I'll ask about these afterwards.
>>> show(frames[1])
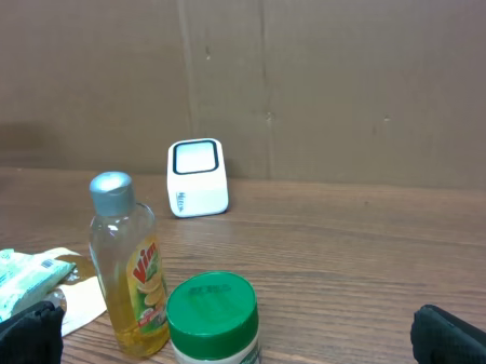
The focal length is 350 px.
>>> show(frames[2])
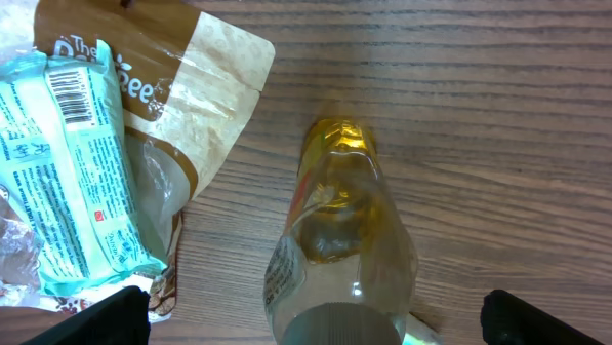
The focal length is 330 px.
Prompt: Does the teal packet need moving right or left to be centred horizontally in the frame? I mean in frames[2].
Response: right

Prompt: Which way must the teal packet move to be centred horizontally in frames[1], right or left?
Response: right

